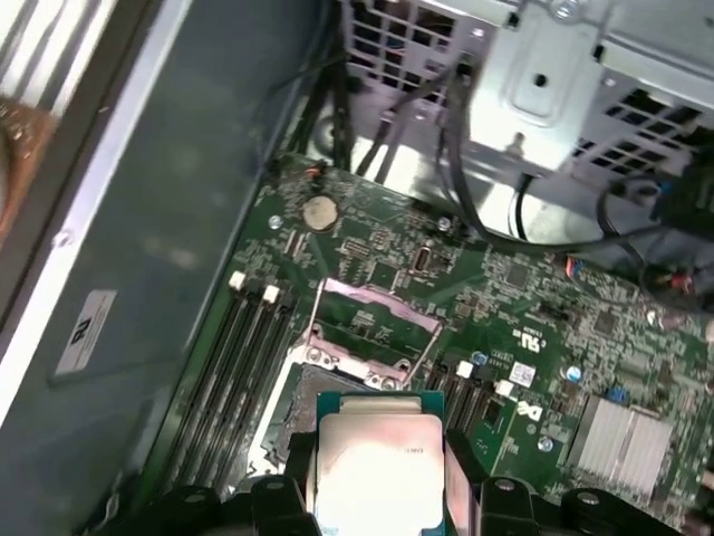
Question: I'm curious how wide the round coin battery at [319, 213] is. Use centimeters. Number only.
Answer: 2.2

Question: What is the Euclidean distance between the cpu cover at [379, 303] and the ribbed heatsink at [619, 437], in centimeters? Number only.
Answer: 15.3

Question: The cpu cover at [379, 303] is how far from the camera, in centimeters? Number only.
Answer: 26.1

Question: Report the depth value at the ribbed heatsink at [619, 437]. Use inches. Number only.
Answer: 9.6

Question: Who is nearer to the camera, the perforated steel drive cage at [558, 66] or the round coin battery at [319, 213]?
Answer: perforated steel drive cage

